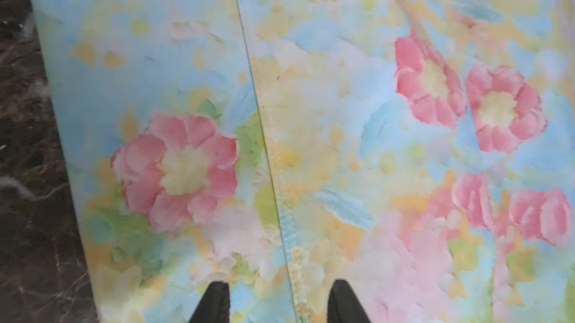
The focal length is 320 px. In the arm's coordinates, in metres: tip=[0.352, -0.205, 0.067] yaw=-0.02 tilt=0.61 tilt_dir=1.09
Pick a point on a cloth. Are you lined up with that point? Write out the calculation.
Cloth: pixel (384, 67)
Going straight down, the gripper lands at: (244, 256)
Error right in the picture ≈ 0.065 m
Error up in the picture ≈ 0.077 m
Picture right, in the arm's axes = (cos(yaw), sin(yaw)) = (cos(-0.02), sin(-0.02)) = (1.000, -0.020)
Picture up, in the arm's axes = (-sin(yaw), cos(yaw)) = (0.020, 1.000)
Move = error right · picture right + error up · picture up = 0.065 · (1.000, -0.020) + 0.077 · (0.020, 1.000) = (0.067, 0.076) m
New position = tip + move = (0.352, -0.205) + (0.067, 0.076) = (0.419, -0.129) m
Distance to move = √(0.067² + 0.076²) = 0.101 m
Lined up (within 0.02 m)? 0.101 ≥ 0.02, so no
